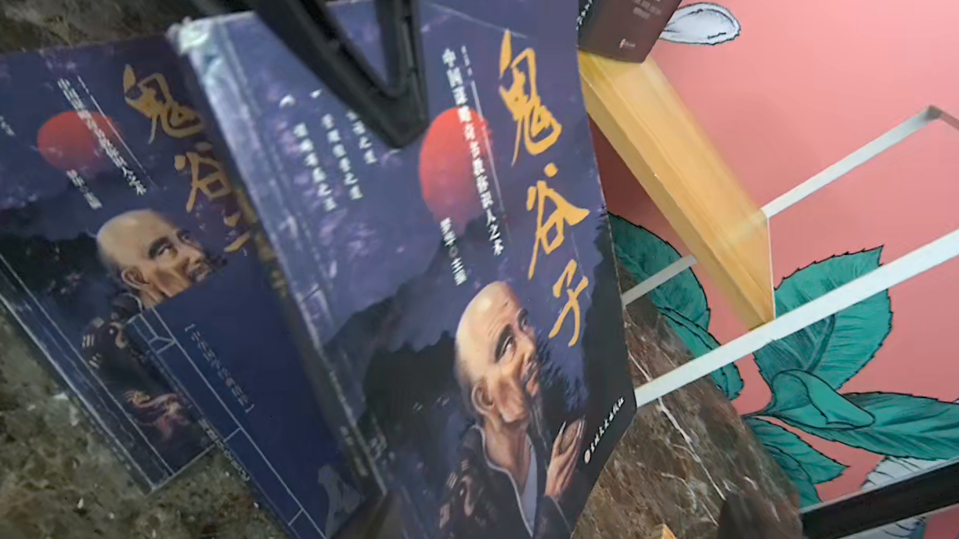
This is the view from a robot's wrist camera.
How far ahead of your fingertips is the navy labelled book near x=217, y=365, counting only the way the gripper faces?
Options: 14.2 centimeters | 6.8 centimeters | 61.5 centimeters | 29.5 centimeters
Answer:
14.2 centimeters
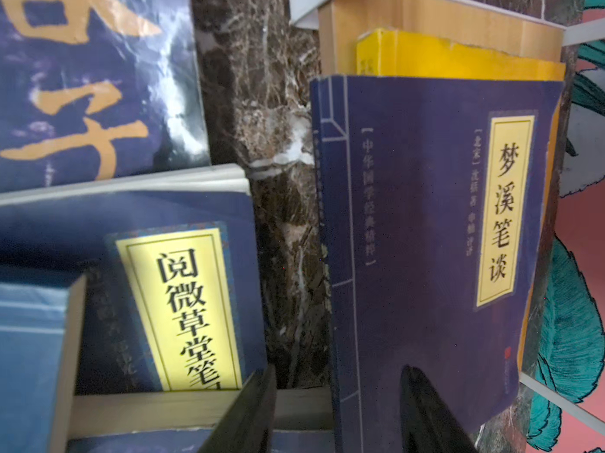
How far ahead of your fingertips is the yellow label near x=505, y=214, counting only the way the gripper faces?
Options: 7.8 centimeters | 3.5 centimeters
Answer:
7.8 centimeters
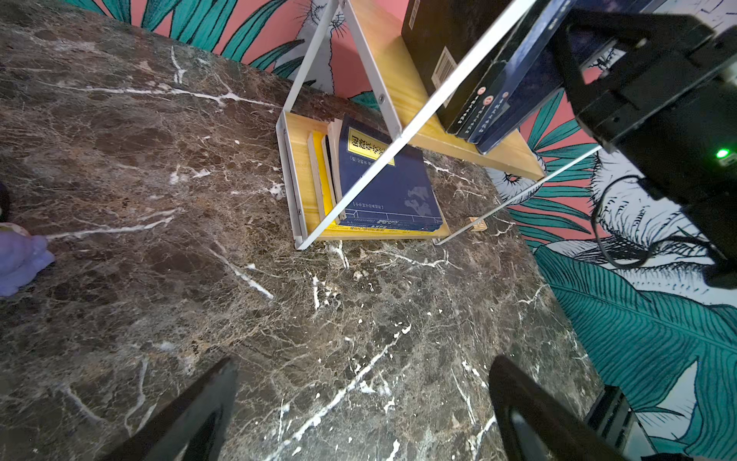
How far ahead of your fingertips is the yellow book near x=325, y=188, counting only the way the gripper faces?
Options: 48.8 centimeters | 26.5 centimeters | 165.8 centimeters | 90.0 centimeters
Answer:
26.5 centimeters
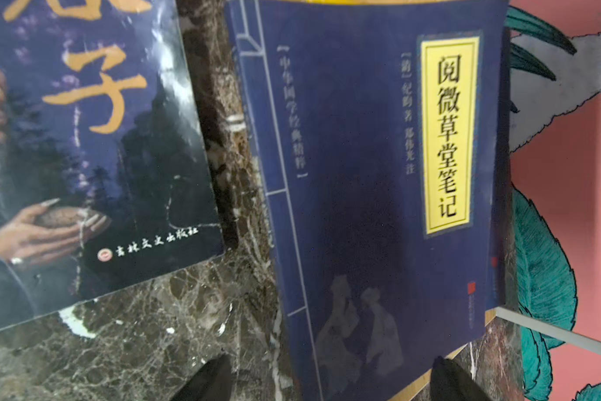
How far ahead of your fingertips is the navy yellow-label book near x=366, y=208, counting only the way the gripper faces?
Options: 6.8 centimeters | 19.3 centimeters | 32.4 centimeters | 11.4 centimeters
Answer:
6.8 centimeters
